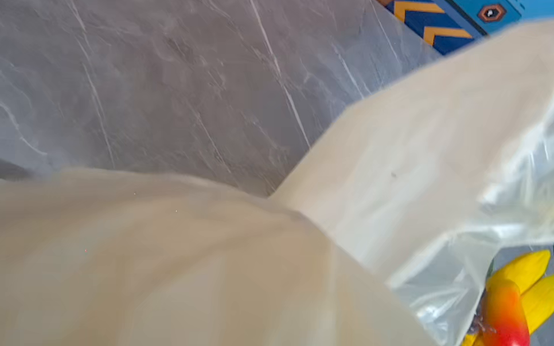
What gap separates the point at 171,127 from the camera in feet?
1.348

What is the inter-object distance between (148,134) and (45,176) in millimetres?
89

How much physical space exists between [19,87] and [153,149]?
11.8 centimetres

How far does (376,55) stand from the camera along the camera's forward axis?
0.589m

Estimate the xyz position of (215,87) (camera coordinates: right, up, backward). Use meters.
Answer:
(-0.068, 0.093, -0.441)

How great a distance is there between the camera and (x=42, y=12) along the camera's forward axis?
36.5 cm

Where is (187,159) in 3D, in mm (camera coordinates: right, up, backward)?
(-90, 16, -415)

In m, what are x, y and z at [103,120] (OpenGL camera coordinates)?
(-0.159, 0.049, -0.379)

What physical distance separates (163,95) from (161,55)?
4.2cm

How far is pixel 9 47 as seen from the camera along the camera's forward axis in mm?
350

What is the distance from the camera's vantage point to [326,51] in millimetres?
536

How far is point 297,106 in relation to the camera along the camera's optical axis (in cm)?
49.5

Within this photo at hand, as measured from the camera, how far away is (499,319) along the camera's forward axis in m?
0.426

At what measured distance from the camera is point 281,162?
470mm

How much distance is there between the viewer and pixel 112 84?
0.388 metres
